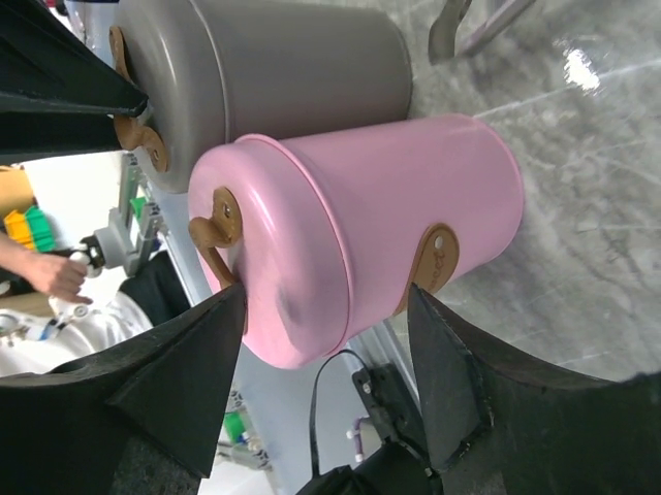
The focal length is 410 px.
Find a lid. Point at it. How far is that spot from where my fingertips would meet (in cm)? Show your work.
Where the fingertips would meet: at (323, 295), depth: about 14.9 cm
Lid: at (281, 246), depth: about 14.6 cm
Ahead = object depth - fingertip depth = 14.6 - 14.9 = -0.3 cm
Right of the fingertips: about -1.5 cm
Down from the fingertips: about -1.8 cm
Straight-line distance = sqrt(ahead^2 + right^2 + down^2) = sqrt((-0.3)^2 + (-1.5)^2 + (-1.8)^2) = 2.4 cm
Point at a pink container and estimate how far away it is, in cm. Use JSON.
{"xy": [324, 222], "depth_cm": 15.2}
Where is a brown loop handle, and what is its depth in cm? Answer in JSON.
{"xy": [134, 134], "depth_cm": 21.1}
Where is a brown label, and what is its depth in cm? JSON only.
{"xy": [437, 255], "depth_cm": 19.1}
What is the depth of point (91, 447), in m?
0.061
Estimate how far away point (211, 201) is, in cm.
17.6
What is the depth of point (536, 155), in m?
0.227
